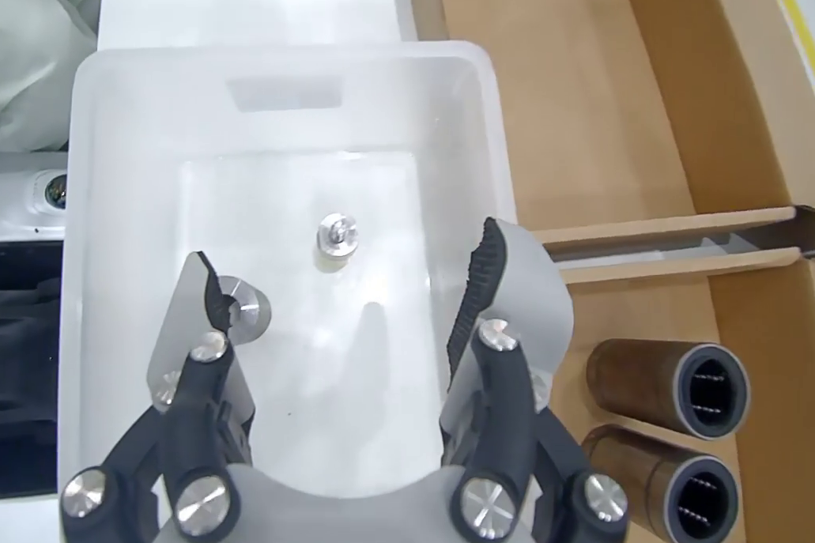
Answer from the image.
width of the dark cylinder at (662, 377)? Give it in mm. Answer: Measured across, the dark cylinder at (662, 377) comes to 48mm.
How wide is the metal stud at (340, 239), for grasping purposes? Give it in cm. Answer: The span of the metal stud at (340, 239) from edge to edge is 2.3cm.
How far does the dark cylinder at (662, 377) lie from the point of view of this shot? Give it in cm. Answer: The camera sees the dark cylinder at (662, 377) at a depth of 19.7cm.
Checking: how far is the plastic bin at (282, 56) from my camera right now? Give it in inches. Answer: The z-distance from the camera to the plastic bin at (282, 56) is 7.2in.
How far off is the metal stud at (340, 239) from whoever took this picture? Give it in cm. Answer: From where the picture was taken, the metal stud at (340, 239) is about 21.2cm away.
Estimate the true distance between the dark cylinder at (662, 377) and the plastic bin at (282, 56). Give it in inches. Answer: The real-world distance between the dark cylinder at (662, 377) and the plastic bin at (282, 56) is approximately 10.3in.
